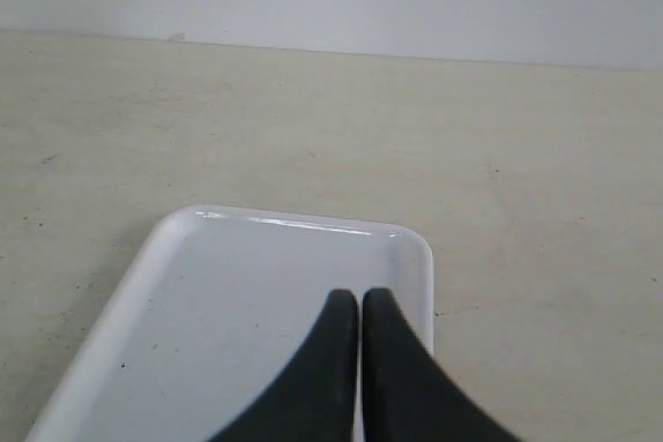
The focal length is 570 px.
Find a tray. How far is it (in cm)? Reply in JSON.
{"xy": [220, 298], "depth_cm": 36.2}
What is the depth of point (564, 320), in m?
0.364
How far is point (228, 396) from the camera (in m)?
0.308
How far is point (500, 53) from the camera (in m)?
0.663
